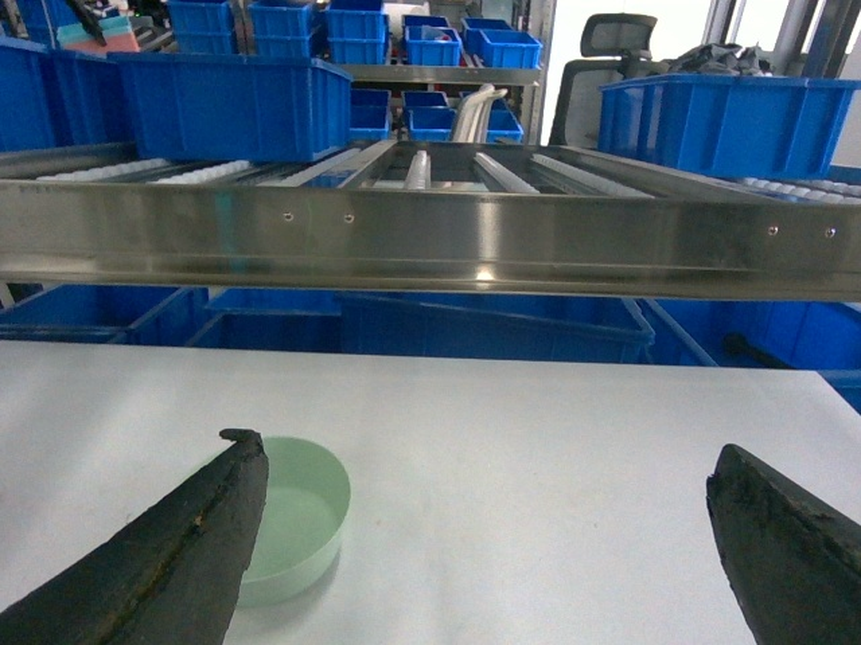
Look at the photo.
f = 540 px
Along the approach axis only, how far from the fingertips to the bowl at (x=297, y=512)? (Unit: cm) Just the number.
20.3
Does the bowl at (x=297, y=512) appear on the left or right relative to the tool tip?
left
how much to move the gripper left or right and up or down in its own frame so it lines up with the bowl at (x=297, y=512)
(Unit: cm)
left by 11.7; down by 24.9
